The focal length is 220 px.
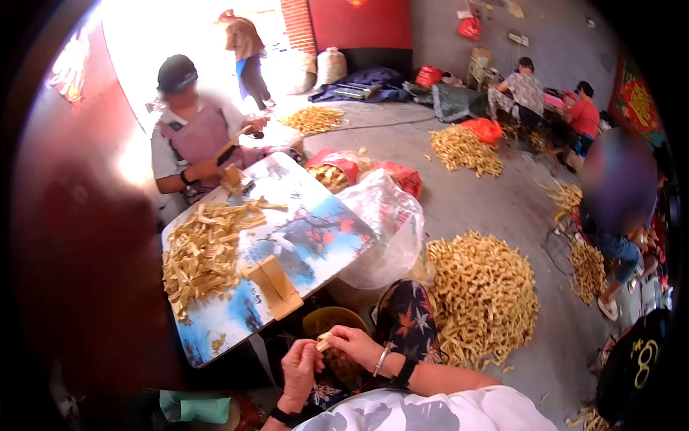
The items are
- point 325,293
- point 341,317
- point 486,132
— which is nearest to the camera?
point 341,317

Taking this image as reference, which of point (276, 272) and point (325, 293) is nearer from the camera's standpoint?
point (276, 272)

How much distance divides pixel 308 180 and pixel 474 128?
58.61 inches

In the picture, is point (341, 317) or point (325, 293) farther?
point (325, 293)

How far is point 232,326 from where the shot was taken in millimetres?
439

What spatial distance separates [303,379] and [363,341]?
13.4 centimetres

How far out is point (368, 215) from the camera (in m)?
0.652

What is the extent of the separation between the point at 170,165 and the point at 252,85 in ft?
5.199

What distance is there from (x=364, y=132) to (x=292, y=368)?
163.7 centimetres

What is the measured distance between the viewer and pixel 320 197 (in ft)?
2.093

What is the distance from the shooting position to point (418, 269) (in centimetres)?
80.0

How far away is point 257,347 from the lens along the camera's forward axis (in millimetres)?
871

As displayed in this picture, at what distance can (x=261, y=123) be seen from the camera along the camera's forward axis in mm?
697

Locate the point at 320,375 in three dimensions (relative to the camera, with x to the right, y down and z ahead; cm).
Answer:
(-6.0, 36.7, 49.0)

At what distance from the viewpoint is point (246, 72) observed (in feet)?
5.000

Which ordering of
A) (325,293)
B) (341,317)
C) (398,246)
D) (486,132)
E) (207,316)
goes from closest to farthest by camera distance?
(207,316)
(398,246)
(341,317)
(325,293)
(486,132)

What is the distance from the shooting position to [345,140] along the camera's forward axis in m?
1.574

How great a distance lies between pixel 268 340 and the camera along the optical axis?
0.551 meters

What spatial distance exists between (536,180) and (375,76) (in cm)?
188.7

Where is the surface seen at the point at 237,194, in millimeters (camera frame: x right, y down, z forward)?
(-367, -138, 691)

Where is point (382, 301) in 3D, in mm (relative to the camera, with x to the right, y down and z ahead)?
(108, 187, 592)

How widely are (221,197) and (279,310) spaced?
48.2 cm

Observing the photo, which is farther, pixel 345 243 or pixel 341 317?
pixel 341 317
